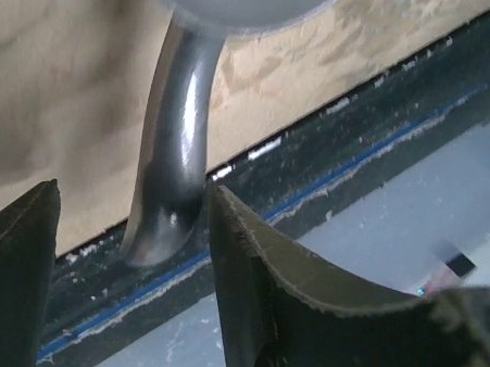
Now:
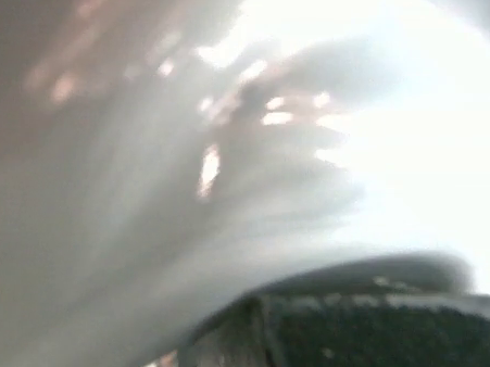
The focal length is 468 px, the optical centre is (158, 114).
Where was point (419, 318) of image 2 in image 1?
on the gripper
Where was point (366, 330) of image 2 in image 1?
on the gripper
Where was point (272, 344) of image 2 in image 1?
on the gripper
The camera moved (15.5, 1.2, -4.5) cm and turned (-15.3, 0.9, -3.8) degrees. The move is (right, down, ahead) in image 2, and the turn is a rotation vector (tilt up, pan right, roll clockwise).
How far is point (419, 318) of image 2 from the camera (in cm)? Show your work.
Match in image 1: it moves with the camera, so can't triangulate
Estimated depth ~ 3.2 cm
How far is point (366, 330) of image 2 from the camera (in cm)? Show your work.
Match in image 1: it moves with the camera, so can't triangulate
Estimated depth ~ 3.1 cm
